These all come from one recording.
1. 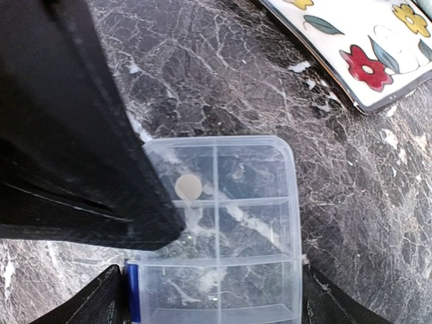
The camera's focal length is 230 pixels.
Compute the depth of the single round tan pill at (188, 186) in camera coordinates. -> 10.9 cm
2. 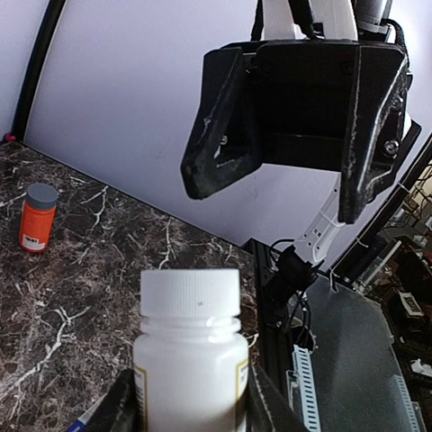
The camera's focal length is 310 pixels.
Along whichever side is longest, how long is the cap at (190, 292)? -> 2.7 cm
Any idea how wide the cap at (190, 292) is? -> 1.2 cm
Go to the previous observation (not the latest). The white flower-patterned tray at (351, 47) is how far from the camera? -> 12.5 cm
